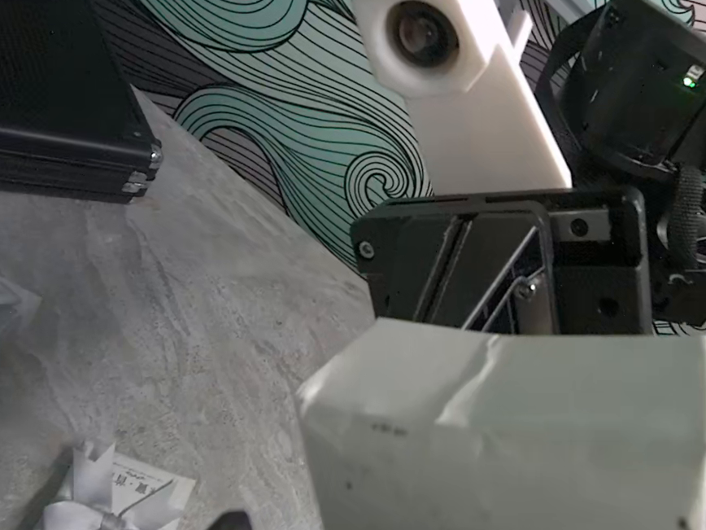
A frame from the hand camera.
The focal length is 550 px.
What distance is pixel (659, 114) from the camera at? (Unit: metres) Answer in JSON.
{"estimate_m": 0.200}
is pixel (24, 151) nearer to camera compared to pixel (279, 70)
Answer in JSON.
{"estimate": true}
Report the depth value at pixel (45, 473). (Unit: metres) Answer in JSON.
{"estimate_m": 0.401}
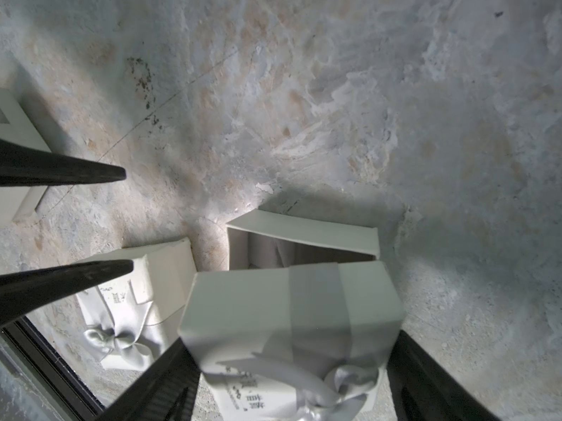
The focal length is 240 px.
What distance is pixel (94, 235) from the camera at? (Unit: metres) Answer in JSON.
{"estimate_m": 0.202}
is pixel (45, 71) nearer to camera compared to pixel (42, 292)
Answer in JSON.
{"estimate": false}
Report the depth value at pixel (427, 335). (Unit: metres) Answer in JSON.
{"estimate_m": 0.128}
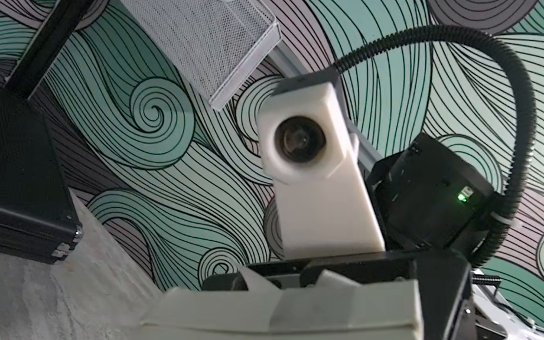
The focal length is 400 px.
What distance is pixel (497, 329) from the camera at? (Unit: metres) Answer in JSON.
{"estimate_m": 0.274}
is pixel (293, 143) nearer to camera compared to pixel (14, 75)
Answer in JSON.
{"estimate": true}
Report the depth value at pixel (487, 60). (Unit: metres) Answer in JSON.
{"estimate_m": 0.647}
